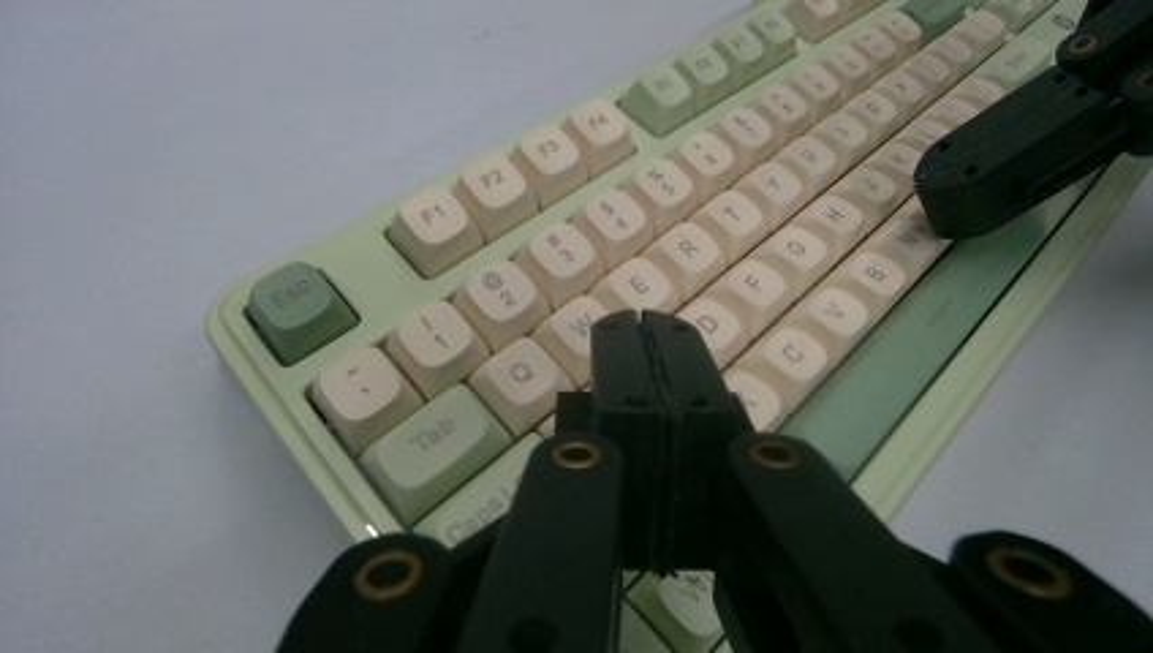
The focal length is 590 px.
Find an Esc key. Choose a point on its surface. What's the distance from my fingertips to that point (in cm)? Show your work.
Where the fingertips would meet: pixel (627, 366), depth ≈ 11.4 cm
Esc key: pixel (300, 308), depth ≈ 12.9 cm
Ahead = object depth - fingertip depth = 12.9 - 11.4 = 1.5 cm
Right of the fingertips ≈ -7.0 cm
Down from the fingertips ≈ -1.2 cm
Distance = √(ahead² + right² + down²) = √(1.5² + (-7.0)² + (-1.2)²) = 7.3 cm
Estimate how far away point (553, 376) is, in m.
0.132
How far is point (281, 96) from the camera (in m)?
0.226
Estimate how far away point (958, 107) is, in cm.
20.1
